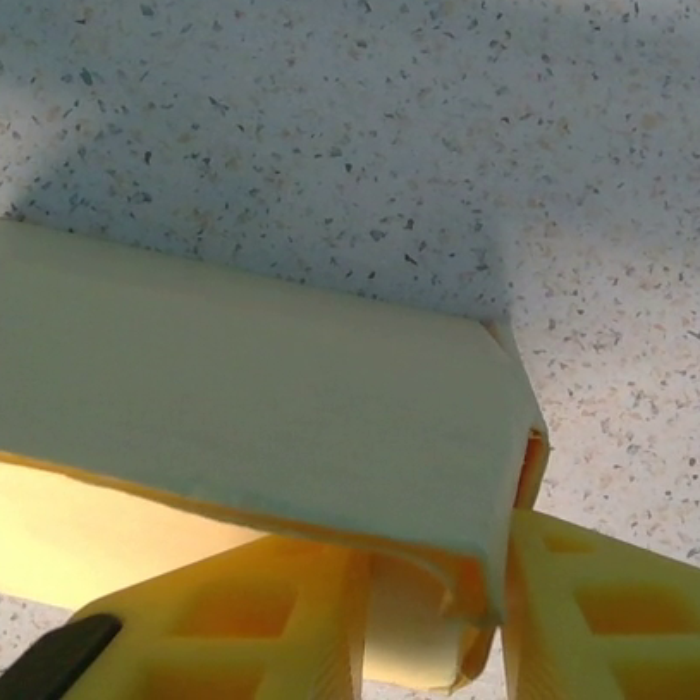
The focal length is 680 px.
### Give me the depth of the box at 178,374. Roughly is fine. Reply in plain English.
From the viewpoint of this photo, the box at 178,374 is 10 cm away.

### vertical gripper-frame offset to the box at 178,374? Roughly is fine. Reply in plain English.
The vertical component of the box at 178,374's offset from the gripper axis, in the wrist image, is 2 cm up.

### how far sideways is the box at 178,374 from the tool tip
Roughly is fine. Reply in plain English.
The lateral offset of the box at 178,374 from the gripper fingertips is 4 cm left.

